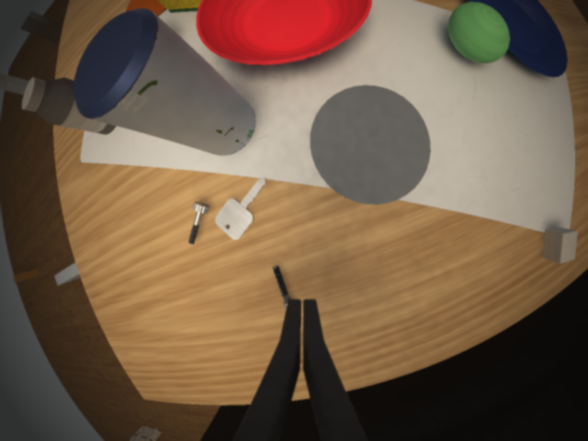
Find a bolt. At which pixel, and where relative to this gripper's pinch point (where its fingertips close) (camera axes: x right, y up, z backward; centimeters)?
(281, 285), offset (-1.4, -0.8, -8.7)

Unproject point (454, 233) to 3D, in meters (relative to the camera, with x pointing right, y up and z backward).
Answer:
(0.132, -0.011, -0.175)

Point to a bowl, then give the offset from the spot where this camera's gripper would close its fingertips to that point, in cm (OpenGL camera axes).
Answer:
(277,28), offset (-1.8, 21.6, -6.7)

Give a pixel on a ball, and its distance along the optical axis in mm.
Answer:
[479, 32], 110 mm

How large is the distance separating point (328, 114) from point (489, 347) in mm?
458

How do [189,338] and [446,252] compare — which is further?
[189,338]

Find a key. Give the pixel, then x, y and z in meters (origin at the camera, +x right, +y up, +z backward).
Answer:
(238, 213), at (-0.045, 0.006, -0.197)

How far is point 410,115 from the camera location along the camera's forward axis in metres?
0.167

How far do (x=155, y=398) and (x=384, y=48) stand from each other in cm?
49.7

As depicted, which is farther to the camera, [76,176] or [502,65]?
[76,176]

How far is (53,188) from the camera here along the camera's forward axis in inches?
57.17

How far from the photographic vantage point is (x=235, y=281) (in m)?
0.208

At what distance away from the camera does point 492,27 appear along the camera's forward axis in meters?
0.100

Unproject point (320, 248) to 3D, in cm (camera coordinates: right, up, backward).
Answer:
(2.1, -2.2, -19.4)

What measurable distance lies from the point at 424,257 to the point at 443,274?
0.024 m

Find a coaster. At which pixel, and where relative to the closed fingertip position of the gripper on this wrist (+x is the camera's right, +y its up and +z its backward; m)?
(370, 144), offset (0.054, 0.101, -0.067)

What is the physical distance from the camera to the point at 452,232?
0.175m

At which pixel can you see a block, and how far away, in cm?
(559, 244), 13.1 cm

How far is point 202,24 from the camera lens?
0.155 metres

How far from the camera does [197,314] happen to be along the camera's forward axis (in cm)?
21.9

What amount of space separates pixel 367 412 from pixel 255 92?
0.457 m

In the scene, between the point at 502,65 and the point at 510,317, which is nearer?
the point at 502,65

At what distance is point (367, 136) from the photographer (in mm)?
174
